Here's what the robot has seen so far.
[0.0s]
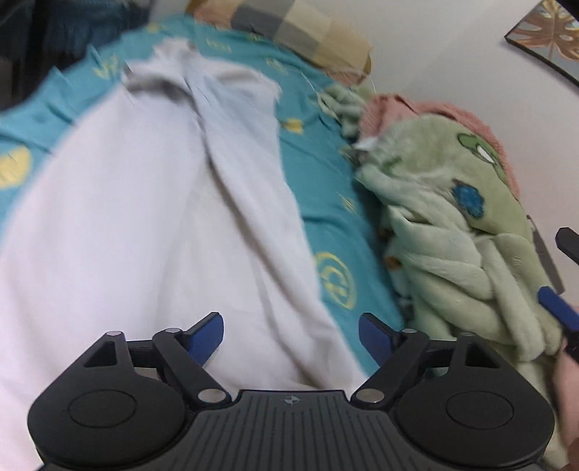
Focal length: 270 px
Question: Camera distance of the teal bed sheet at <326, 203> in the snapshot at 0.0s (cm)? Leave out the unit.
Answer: 39.1

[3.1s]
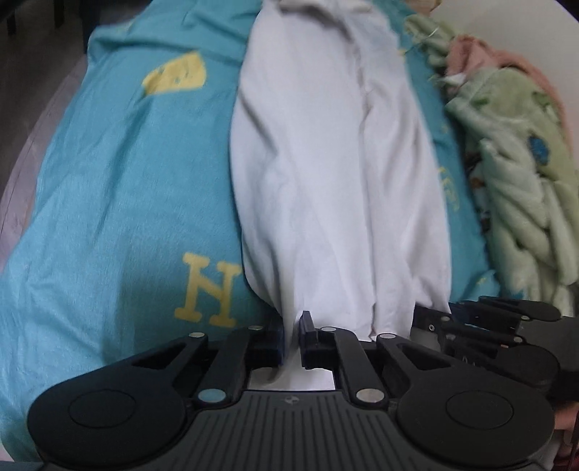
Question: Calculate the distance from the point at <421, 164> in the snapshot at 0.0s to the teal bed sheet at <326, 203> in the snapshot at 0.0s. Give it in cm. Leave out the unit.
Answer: 18.1

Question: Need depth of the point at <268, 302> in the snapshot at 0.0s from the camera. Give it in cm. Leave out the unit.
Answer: 22.9

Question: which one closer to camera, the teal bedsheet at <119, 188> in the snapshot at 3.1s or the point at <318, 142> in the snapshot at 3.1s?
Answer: teal bedsheet at <119, 188> in the snapshot at 3.1s

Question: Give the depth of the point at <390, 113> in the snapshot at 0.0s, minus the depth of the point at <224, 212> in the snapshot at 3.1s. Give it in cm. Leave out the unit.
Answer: 33.4

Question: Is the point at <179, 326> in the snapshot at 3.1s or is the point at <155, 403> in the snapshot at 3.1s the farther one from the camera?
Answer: point at <179, 326> in the snapshot at 3.1s

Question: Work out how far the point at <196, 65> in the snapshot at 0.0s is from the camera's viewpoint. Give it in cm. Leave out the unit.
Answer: 29.4

